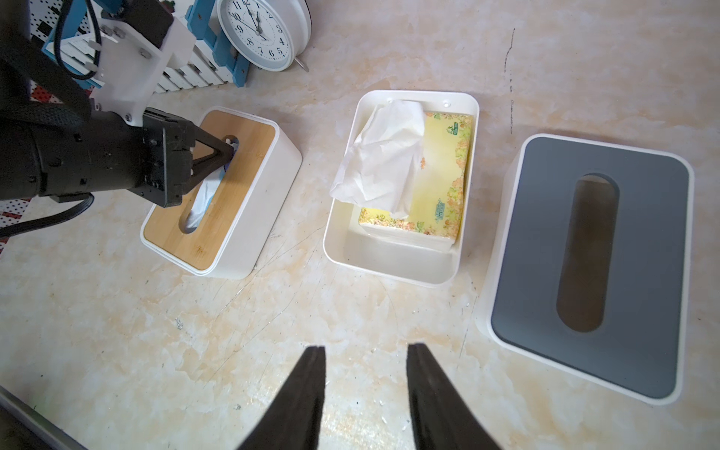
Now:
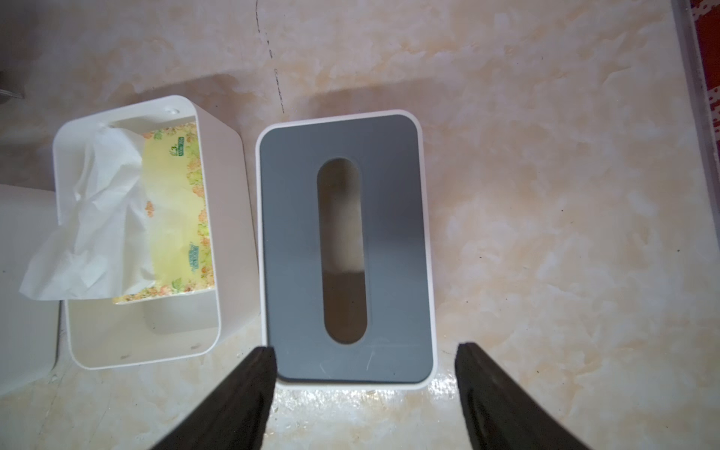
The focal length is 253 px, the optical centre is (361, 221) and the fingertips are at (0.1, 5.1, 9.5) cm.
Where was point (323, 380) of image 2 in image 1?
[542, 354]
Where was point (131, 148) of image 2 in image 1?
[418, 118]
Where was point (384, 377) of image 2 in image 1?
[612, 377]
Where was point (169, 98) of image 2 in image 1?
[454, 94]
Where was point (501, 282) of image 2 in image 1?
out of view
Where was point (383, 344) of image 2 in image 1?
[616, 345]
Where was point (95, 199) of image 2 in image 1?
[382, 144]
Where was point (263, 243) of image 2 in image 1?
[511, 216]
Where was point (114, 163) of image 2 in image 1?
[399, 125]
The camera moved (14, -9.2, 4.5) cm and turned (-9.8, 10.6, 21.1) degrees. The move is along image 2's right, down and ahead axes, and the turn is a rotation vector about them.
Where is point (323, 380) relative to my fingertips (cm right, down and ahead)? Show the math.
In image 1: (542, 354)
Lens distortion: small
Without the rotation = (542, 354) rotated by (9.8, -10.6, -21.1) degrees = (495, 239)
Disparity in x = 495 − 323 = 172 px
Pixels from centre = 495 − 361 = 134 px
Depth = (focal length × move right − pixels from centre × move ahead) ÷ disparity = (253 × 14 − 134 × 4.5) ÷ 172 = (3542 − 603) ÷ 172 = 2939 ÷ 172 = 17.1 cm
Right of the camera ≈ -2.6 cm
Down from the camera ≈ 10.0 cm
Offset = (right, down, depth) − fingertips = (-2.6, 10.0, 17.1) − (0.1, 5.1, 9.5) = (-2.7, 4.9, 7.6) cm
Would closing now pinch that exact spot? no
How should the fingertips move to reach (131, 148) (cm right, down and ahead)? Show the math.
In image 1: (418, 118)
Lens distortion: small
Without the rotation = (418, 118) rotated by (9.8, -10.6, -21.1) degrees = (322, 59)
Disparity in x = 322 − 131 = 191 px
Pixels from centre = 322 − 361 = -39 px
Depth = (focal length × move right − pixels from centre × move ahead) ÷ disparity = (253 × 14 − (-39) × 4.5) ÷ 191 = (3542 − (-175.5)) ÷ 191 = 3717.5 ÷ 191 = 19.5 cm
Right of the camera ≈ -17.9 cm
Down from the camera ≈ -5.3 cm
Offset = (right, down, depth) − fingertips = (-17.9, -5.3, 19.5) − (0.1, 5.1, 9.5) = (-18.0, -10.4, 10.0) cm
Would closing now pinch that exact spot? no
